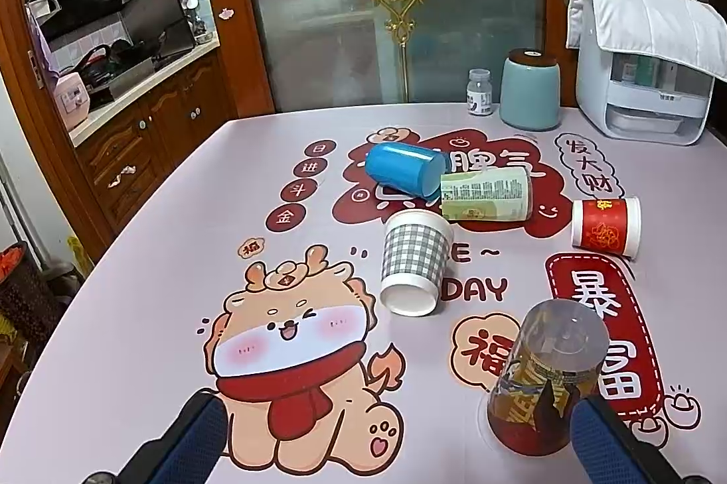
Q1. Splitting the image down the middle and listing items per half, on which half's list, left or right, does the green printed cup seen at (487, 195) not appear?
A1. Left.

Q2. Suppose the image were accidentally flipped top-to-bottom. On which side of centre would the small white bottle seen at (481, 93) then be, left or right?
A2. Right.

Q3. Which way, right or left in the image, would the small white bottle seen at (481, 93) be shoved if the red cup seen at (607, 228) were pushed straight into it?
A3. Left.

Q4. In a camera coordinate system whose z axis points into the scene, would the red cup seen at (607, 228) sit at a higher z than the small white bottle seen at (481, 93)?
A4. No.

Q5. Looking from the camera, on which side of the green printed cup seen at (487, 195) would you fail to find the red cup seen at (607, 228), right or left?
A5. Left.

Q6. With only the camera's flash lighting them and equally reflective surfaces, which should I tell someone will look dimmer, the teal canister or the grey checked paper cup seen at (415, 258)?
A6. The teal canister.

